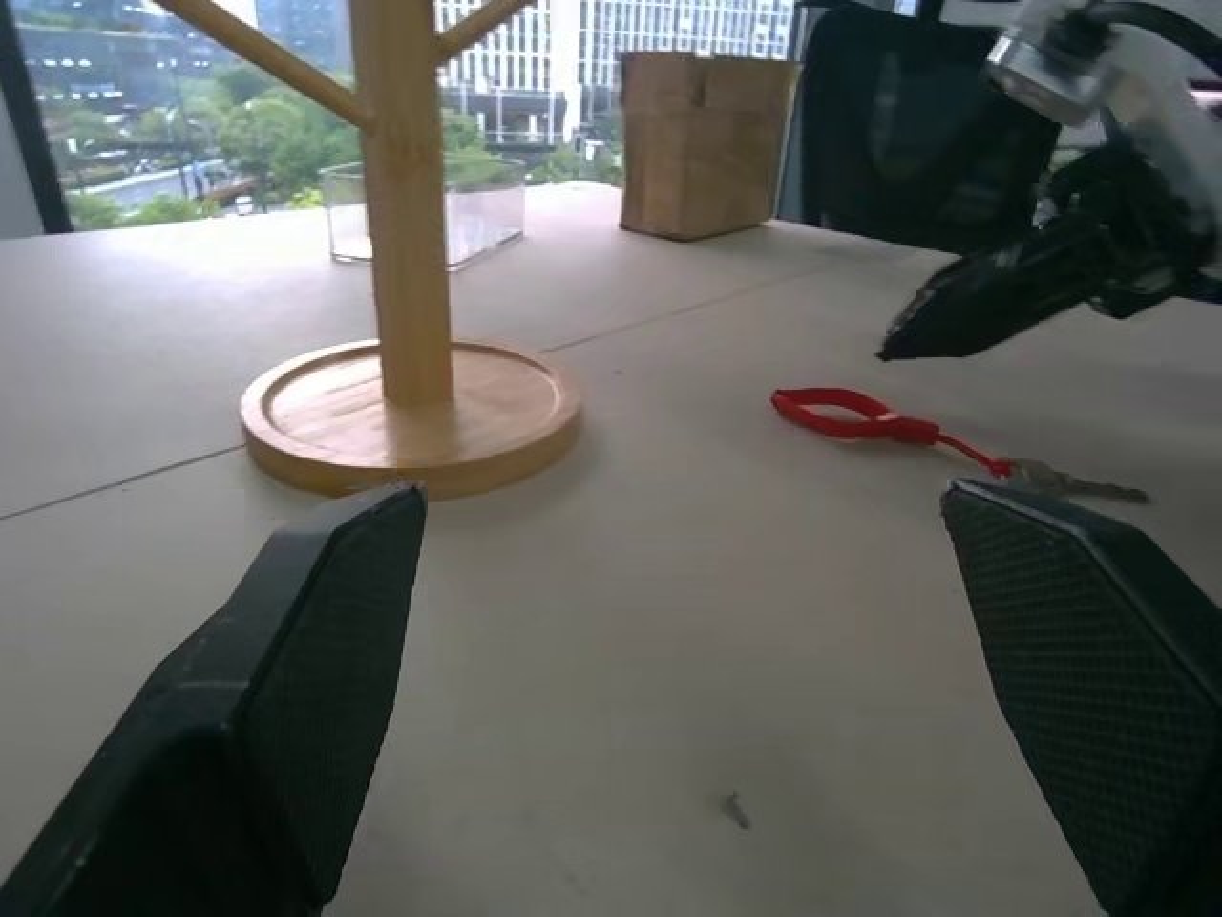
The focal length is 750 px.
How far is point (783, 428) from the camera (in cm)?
31.5
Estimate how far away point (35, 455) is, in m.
0.243
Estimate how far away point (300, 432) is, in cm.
25.6
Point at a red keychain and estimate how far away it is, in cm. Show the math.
Location: (884, 425)
Endpoints: (772, 396), (968, 445)
Apparent size = √((968 - 772)² + (445 - 396)²) = 202 px
True size ≈ 8.2 cm
Distance from the camera = focal length · true size / apparent size = 750 · 8.2 / 202 = 30.4 cm
